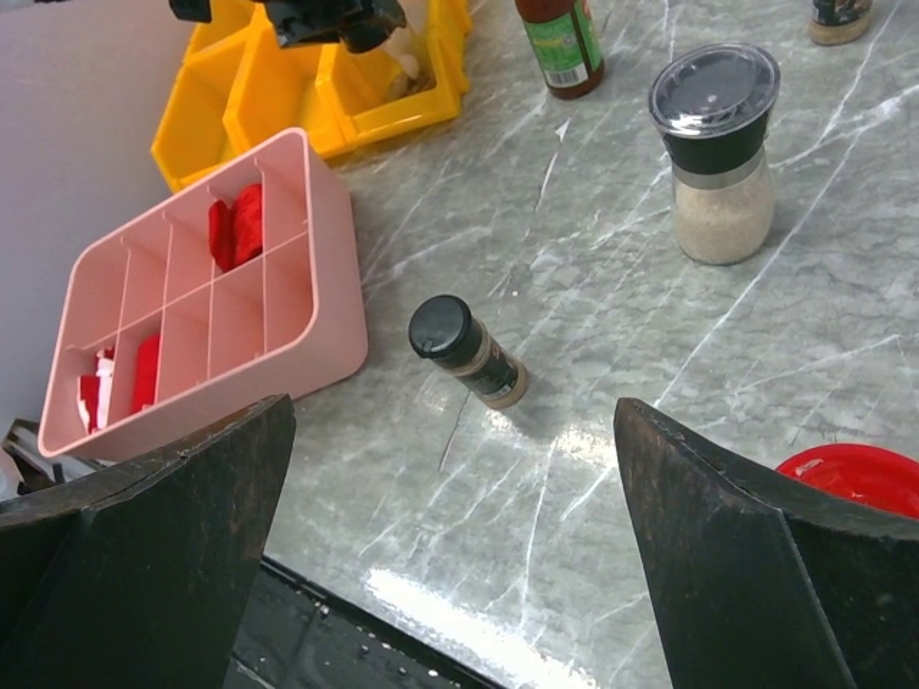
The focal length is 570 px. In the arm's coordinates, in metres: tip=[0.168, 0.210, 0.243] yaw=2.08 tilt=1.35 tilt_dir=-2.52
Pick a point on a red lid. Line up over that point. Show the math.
Red lid: at (876, 477)
Where the gripper would land: (634, 526)
Gap right in the image ≈ 0.107 m
Gap up in the image ≈ -0.007 m (measured in the arm's xy plane; from this camera angle, the point appears above the landing spot)
Image right, in the arm's axes = (cos(yaw), sin(yaw)) = (cos(2.08), sin(2.08)) = (-0.487, 0.873)
Image up, in the arm's axes = (-sin(yaw), cos(yaw)) = (-0.873, -0.487)
Move = gap right * image right + gap up * image up = 0.107 * (-0.487, 0.873) + (-0.007) * (-0.873, -0.487) = (-0.046, 0.097) m
Target = tip + move = (0.168, 0.210) + (-0.046, 0.097) = (0.122, 0.307) m
Distance to move = sqrt((-0.046)^2 + 0.097^2) = 0.107 m
Lined up already (within 0.02 m)? 0.107 >= 0.02, so no
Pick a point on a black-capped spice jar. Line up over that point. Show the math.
Black-capped spice jar: at (448, 336)
Where the gripper would land: (634, 526)
Gap right in the image ≈ -0.072 m
Gap up in the image ≈ 0.094 m
Image right, in the arm's axes = (cos(yaw), sin(yaw)) = (cos(2.08), sin(2.08)) = (-0.487, 0.873)
Image up, in the arm's axes = (-sin(yaw), cos(yaw)) = (-0.873, -0.487)
Move = gap right * image right + gap up * image up = -0.072 * (-0.487, 0.873) + 0.094 * (-0.873, -0.487) = (-0.047, -0.109) m
Target = tip + move = (0.168, 0.210) + (-0.047, -0.109) = (0.121, 0.101) m
Distance to move = sqrt((-0.047)^2 + (-0.109)^2) = 0.119 m
Lined up already (within 0.02 m)? 0.119 >= 0.02, so no
